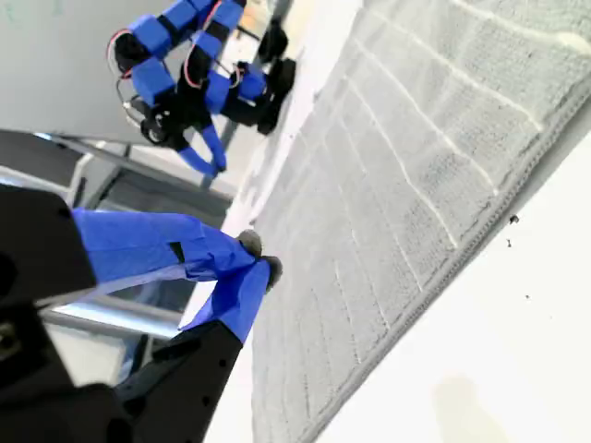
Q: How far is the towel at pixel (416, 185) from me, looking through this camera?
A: 21.4cm
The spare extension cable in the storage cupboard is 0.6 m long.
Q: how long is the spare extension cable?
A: 0.6 m
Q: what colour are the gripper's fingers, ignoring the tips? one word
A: Blue
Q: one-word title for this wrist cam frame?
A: Towel
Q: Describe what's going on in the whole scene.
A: A striped grey towel lies flat on a white surface, with a blue and black gripper at the left edge of the view. Another blue and black robot arm is visible in the upper left. There are a few small dark specks on the white surface near the towel's edge.
